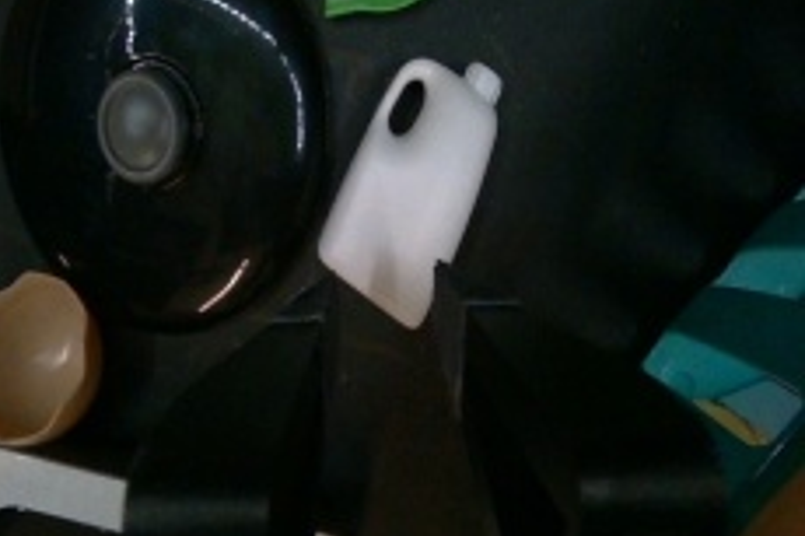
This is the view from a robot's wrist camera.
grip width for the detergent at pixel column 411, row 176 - 4.0 cm
